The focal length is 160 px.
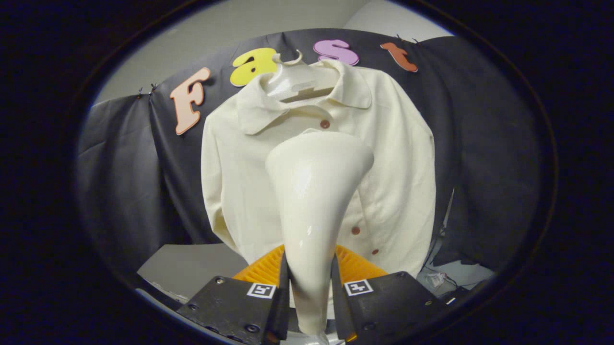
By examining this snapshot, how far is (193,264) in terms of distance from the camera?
1.350 ft

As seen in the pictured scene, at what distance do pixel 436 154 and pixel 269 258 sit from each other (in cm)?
75.1

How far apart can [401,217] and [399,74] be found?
0.68 m

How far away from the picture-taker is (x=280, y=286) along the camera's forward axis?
0.07 m

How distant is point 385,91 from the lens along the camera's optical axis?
0.22 metres

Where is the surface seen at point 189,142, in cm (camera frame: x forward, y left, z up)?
(46.2, 47.3, 16.5)

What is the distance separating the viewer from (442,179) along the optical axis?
0.55m

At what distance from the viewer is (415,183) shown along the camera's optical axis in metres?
0.23

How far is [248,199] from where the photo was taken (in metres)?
0.22

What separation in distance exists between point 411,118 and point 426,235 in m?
0.27

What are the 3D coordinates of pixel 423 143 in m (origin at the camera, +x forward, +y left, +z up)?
(0.226, -0.205, 0.074)

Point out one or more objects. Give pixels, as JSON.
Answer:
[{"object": "pale hanger", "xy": [298, 78]}]

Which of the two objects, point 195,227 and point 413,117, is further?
point 195,227

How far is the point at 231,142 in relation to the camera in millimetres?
214

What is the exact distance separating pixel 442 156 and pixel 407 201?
55.1cm

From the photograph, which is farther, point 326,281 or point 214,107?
point 214,107

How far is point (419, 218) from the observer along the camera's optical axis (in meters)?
0.24

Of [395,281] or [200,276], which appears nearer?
[395,281]
